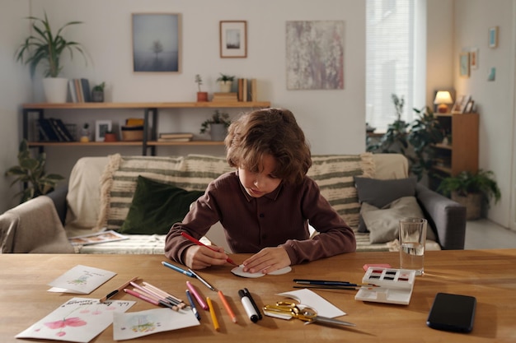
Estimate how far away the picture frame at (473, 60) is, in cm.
622.3
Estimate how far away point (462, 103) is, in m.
6.422
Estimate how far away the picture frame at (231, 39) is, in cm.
511.3
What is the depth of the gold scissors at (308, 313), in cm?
122.1
